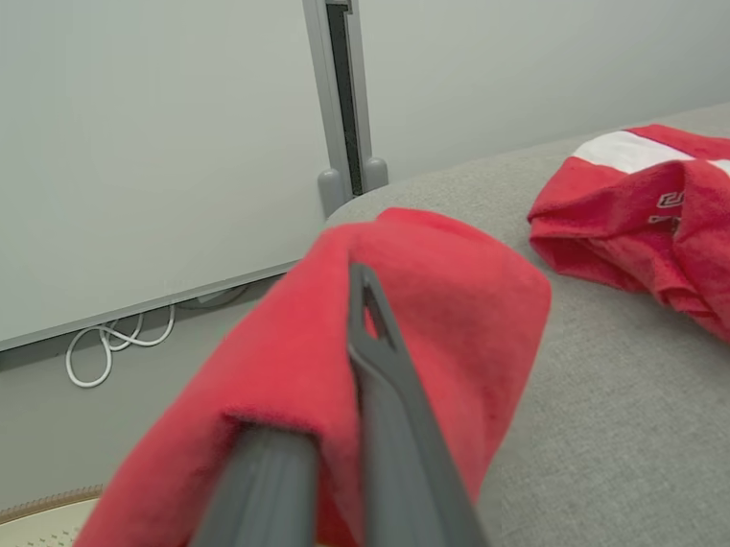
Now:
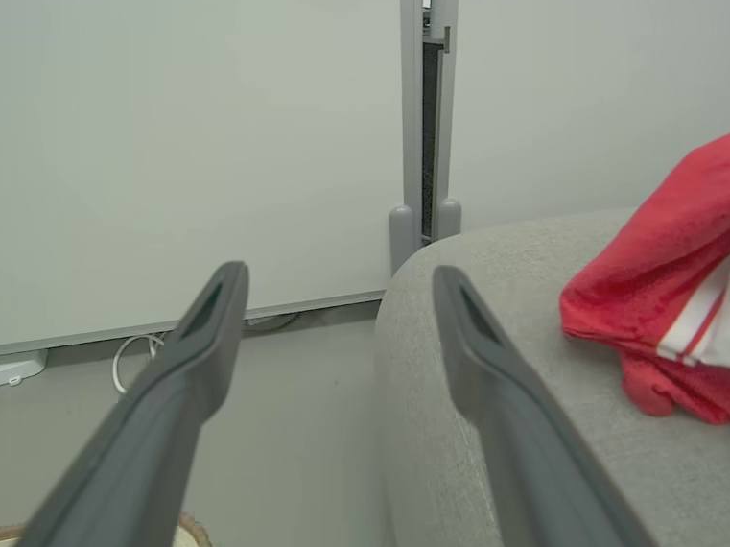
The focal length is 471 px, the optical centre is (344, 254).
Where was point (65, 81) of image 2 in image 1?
out of view
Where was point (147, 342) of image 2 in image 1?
[98, 333]
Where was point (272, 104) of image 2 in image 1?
[184, 81]
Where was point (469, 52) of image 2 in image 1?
[372, 10]
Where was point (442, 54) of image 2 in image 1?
[347, 15]
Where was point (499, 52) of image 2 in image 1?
[401, 8]
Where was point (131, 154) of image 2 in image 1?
[47, 148]
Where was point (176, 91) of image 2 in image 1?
[83, 78]
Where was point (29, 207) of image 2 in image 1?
out of view
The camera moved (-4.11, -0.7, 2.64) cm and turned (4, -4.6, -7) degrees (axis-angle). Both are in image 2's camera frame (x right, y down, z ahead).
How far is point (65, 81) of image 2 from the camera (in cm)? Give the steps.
Same point in image 1: out of view, so can't triangulate
Estimated depth ~ 59.6 cm
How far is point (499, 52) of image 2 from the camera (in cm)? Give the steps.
Same point in image 1: (401, 8)
Lens distortion: small
Corrected for the turn = (401, 8) rotated by (-4, 4.6, 7) degrees = (464, 56)
Disparity in x = 464 - 499 = -35 px
Pixels from centre = 464 - 344 = 120 px
Depth = (focal length * move right - pixels from centre * move ahead) / disparity = (471 * (-4.11) - 120 * 2.64) / (-35) = (-1935.81 - 316.8) / (-35) = -2252.61 / (-35) = 64.4 cm
